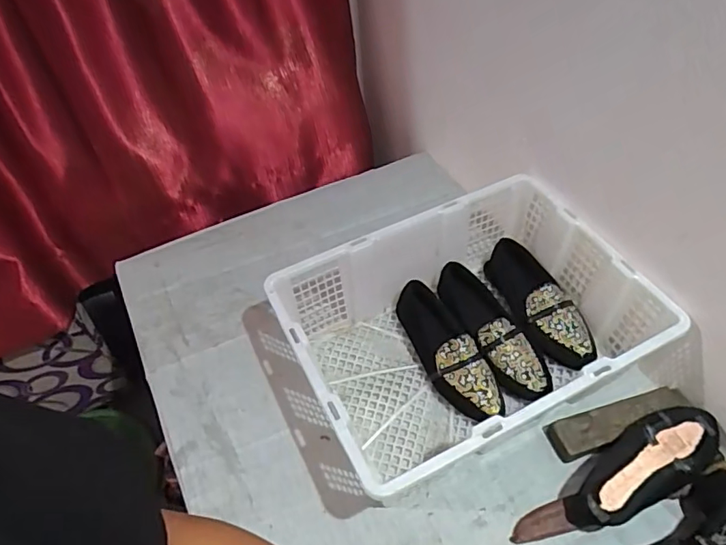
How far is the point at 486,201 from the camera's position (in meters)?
0.864

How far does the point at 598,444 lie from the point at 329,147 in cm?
83.5

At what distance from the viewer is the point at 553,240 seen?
86.6 centimetres

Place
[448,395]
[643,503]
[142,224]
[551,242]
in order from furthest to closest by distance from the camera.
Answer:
[142,224] → [551,242] → [448,395] → [643,503]

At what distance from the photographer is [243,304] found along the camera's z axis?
0.925 metres

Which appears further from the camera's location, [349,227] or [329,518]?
[349,227]

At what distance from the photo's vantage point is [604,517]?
632 mm

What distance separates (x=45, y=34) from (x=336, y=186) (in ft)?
1.922

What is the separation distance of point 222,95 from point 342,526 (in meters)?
0.805

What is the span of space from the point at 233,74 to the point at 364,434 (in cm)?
73.6

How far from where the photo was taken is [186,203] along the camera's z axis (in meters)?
1.141

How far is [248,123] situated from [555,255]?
659mm

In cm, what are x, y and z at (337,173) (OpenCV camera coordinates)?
(-6.3, -24.5, 130.5)

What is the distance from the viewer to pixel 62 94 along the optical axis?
3.251 ft

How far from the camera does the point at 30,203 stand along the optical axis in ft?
3.326

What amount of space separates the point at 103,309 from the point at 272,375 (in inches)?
28.41

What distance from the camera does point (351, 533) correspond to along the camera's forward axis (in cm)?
69.3

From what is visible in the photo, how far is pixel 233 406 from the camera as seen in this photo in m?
0.804

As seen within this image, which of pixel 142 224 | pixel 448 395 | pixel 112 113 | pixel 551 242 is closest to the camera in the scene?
pixel 448 395

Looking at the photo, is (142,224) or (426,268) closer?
(426,268)

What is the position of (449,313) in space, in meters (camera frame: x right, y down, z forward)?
(0.144, 0.067, 0.874)

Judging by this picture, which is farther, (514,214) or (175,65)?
(175,65)

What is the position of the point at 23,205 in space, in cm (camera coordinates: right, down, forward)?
(-64.1, -12.7, 99.8)
